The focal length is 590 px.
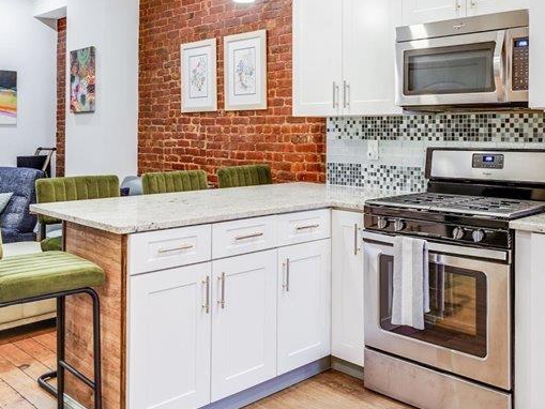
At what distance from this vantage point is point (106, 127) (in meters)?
5.54

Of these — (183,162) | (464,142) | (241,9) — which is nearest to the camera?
(464,142)

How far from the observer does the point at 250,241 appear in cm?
274

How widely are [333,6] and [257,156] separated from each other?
1426 millimetres

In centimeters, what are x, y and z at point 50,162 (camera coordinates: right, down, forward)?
(-241, -50, 670)

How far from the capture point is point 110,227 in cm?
231

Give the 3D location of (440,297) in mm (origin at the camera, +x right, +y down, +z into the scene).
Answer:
(752, 400, 2654)

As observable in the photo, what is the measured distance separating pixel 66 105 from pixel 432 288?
4.66 m

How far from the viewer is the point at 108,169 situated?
5.63 meters

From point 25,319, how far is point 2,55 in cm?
365

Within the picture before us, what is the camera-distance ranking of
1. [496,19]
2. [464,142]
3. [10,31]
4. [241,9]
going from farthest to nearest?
[10,31], [241,9], [464,142], [496,19]

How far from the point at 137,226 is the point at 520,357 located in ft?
5.34

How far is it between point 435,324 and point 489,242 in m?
0.49

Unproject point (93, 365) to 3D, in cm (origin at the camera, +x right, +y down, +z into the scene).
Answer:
(-70, 62, 249)

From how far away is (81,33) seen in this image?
18.7 feet

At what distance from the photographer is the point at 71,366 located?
2.74m

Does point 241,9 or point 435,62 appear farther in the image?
point 241,9

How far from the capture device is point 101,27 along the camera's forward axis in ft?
17.9

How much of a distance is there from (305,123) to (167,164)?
6.06ft

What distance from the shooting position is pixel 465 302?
2.56 metres

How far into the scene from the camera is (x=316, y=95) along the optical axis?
351 cm

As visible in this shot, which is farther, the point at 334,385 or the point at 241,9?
the point at 241,9
